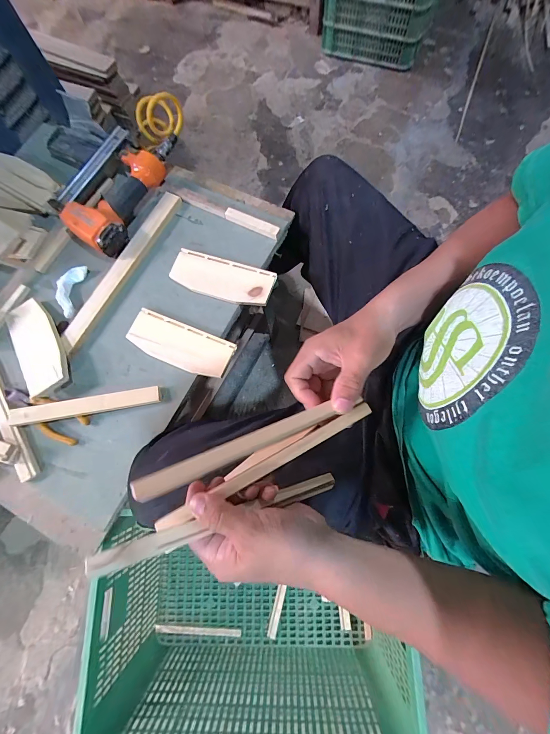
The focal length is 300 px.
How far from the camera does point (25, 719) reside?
0.777m

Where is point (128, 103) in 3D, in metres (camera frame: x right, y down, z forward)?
(-0.559, -1.003, 1.125)

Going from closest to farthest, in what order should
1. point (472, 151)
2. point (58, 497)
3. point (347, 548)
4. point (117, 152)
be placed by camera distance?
1. point (347, 548)
2. point (58, 497)
3. point (117, 152)
4. point (472, 151)

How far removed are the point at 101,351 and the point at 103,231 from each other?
0.683 feet

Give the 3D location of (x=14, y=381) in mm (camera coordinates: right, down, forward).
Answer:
(-443, 24, 501)

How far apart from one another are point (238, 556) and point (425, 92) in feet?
5.586

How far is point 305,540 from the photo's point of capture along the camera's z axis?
9.40 inches

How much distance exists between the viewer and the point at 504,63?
1.202m

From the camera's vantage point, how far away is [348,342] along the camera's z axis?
29.7cm

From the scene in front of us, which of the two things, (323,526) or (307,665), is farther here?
(307,665)

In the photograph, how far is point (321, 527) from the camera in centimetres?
26.7

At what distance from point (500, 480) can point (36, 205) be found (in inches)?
32.62

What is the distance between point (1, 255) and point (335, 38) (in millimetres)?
1495

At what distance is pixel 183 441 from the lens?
16.43 inches

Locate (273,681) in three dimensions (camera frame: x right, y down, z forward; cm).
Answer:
(-0.3, 70.0, 65.7)

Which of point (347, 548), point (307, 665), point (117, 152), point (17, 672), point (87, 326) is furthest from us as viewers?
point (17, 672)

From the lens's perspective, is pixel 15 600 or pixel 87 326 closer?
pixel 87 326

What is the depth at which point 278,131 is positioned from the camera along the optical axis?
47.66 inches

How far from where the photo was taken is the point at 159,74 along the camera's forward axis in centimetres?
144.0

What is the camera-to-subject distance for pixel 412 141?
1.146 m

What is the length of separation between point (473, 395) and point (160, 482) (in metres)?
0.268

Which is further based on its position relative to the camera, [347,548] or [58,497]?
[58,497]

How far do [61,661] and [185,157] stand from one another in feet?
5.627
